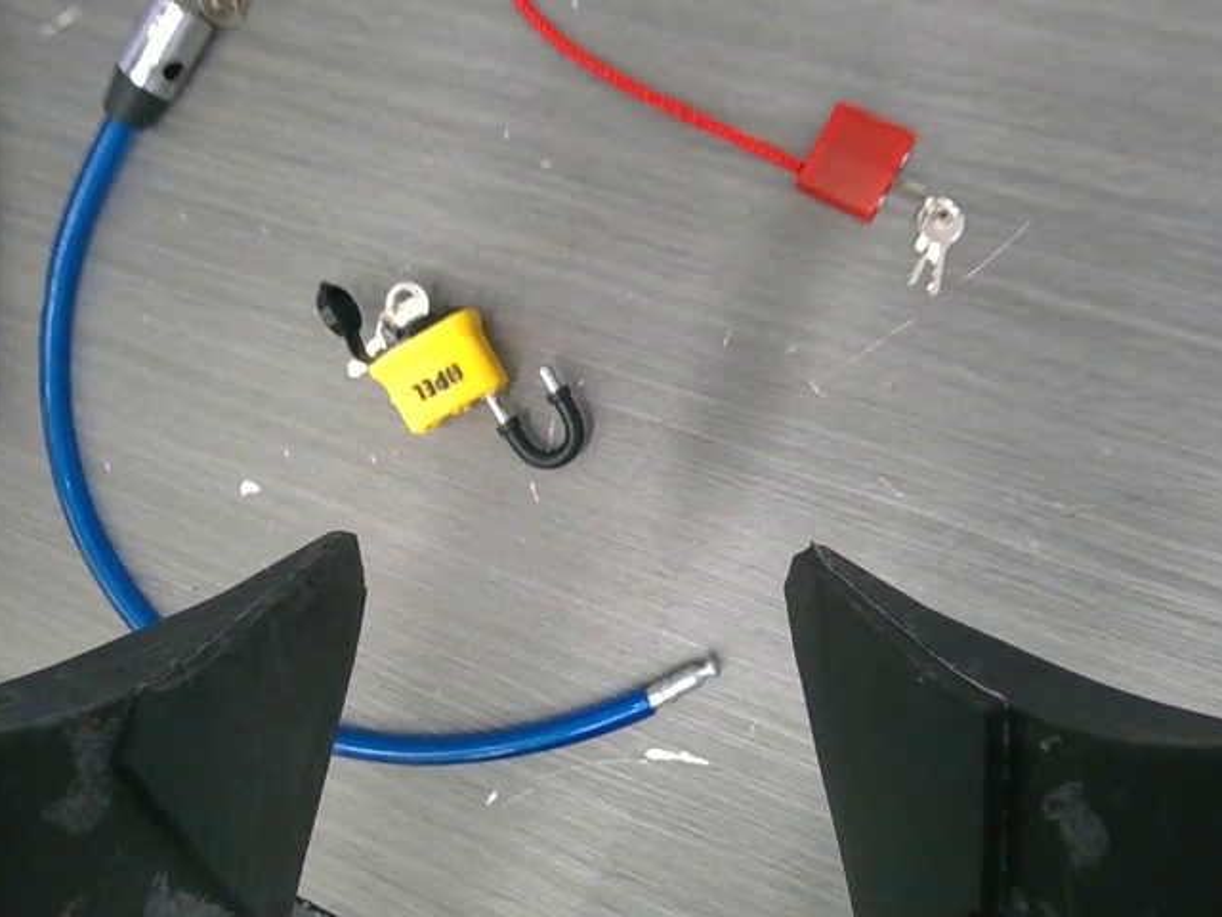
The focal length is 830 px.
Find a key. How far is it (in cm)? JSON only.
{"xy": [938, 214], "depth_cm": 30.7}
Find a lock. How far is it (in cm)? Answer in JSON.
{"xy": [426, 358], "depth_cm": 33.4}
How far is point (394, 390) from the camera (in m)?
0.340
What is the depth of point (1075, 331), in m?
0.301
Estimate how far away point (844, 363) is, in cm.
32.2
